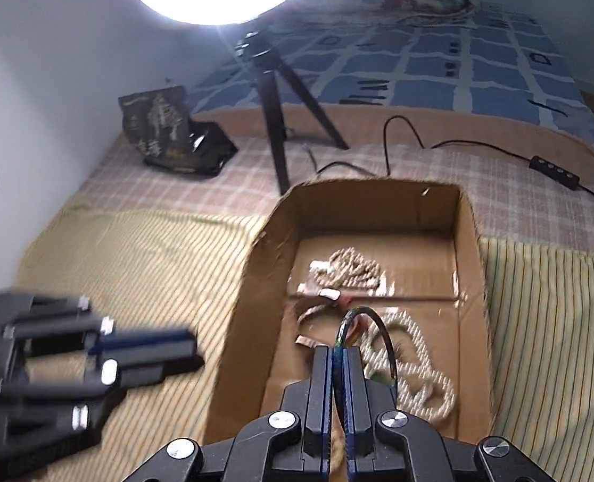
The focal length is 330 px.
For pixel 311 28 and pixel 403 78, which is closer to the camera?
pixel 403 78

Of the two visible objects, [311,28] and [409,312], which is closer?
[409,312]

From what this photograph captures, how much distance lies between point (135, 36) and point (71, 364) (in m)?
0.765

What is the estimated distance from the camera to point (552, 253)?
0.242 metres

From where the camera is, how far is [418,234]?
0.299 metres

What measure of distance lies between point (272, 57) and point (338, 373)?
34.6 cm

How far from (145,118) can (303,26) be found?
2.475ft

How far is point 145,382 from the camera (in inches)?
4.94

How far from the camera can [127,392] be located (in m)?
0.120

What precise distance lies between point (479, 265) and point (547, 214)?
0.538ft

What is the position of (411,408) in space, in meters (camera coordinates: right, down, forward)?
(0.076, 0.115, 0.194)

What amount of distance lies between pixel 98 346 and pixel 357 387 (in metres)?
0.125

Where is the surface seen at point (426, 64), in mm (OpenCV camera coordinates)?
(266, -395, 602)

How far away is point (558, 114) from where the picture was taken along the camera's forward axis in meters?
0.402

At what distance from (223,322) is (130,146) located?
563 mm

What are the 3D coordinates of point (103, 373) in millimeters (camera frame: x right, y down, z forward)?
(-88, 55, 118)

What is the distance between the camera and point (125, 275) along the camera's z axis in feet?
1.302

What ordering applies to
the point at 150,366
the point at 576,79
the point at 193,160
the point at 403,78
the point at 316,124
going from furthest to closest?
1. the point at 576,79
2. the point at 403,78
3. the point at 316,124
4. the point at 193,160
5. the point at 150,366

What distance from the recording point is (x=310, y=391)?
90 mm

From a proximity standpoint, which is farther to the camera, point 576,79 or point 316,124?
point 576,79

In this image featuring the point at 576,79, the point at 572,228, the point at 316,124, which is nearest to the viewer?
the point at 572,228

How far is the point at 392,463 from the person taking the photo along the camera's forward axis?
0.061m

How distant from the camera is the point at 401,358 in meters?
0.233
